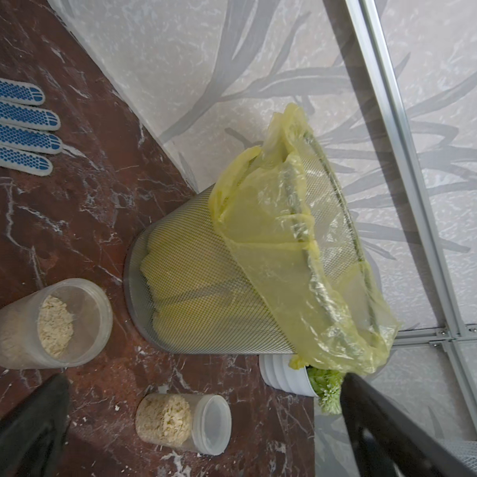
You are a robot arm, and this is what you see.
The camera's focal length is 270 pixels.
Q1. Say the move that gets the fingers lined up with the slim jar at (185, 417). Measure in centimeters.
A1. left: 2.6 cm; down: 23.1 cm

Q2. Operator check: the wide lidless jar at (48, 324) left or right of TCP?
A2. left

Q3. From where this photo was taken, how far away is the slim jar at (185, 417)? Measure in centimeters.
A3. 31.5 cm

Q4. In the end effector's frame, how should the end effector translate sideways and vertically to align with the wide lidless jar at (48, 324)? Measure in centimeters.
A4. left: 14.9 cm; down: 9.5 cm

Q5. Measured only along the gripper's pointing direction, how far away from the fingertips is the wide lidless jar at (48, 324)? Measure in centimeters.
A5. 12.8 cm

